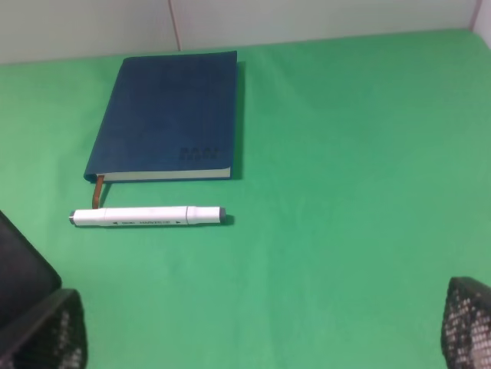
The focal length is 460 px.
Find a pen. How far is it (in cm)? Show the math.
Pixel: (147, 216)
Endpoints: (70, 217), (225, 214)
Apparent size = sqrt((225 - 70)^2 + (217 - 214)^2) = 155 px
True size ≈ 15.2 cm
Depth = focal length * true size / apparent size = 460 * 15.2 / 155 = 45.1 cm
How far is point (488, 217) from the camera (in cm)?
43.5
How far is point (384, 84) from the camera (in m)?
0.58
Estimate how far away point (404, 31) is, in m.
0.66
